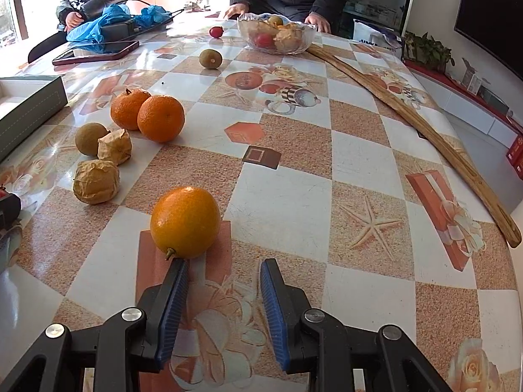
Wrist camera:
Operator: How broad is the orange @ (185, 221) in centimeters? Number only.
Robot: 3.3
